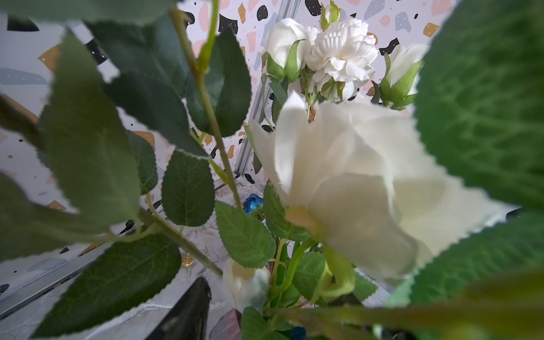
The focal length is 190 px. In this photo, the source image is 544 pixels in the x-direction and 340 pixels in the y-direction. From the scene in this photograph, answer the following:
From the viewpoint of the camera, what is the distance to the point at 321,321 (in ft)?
0.238

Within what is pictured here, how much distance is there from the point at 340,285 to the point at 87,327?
0.320 ft

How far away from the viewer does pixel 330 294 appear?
8.0 centimetres

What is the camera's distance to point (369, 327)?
2.46 inches

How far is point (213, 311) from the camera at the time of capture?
0.328 m

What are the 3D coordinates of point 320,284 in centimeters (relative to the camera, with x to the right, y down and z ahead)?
(2.5, 4.9, 9.2)

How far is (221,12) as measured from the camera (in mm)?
404

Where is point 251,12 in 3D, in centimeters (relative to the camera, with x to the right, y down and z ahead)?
(-4.3, -37.6, 46.4)

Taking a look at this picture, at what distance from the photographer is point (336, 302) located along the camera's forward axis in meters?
0.074

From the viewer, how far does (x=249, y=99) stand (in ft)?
0.318

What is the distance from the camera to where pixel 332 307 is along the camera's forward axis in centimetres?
7.3

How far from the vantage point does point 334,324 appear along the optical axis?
6.8 centimetres

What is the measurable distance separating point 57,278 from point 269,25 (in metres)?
0.690

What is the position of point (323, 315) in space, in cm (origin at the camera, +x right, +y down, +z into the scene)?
(2.1, 5.0, 7.3)
